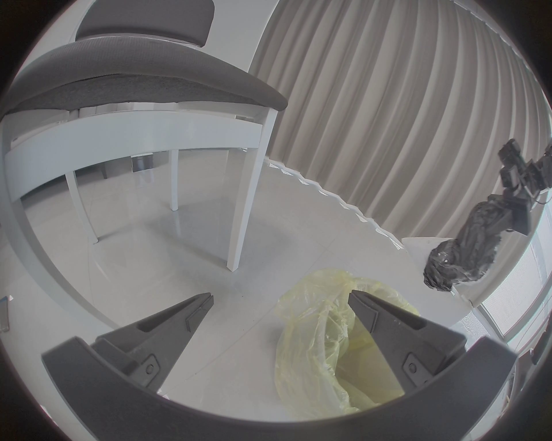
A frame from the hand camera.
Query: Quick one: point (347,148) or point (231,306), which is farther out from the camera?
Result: Point (347,148) sits farther back.
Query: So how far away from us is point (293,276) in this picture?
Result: 0.498 m from the camera.
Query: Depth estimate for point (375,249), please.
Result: 0.816 m from the camera.
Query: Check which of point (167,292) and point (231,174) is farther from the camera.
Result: My answer is point (231,174).
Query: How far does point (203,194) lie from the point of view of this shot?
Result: 0.718 m, roughly.
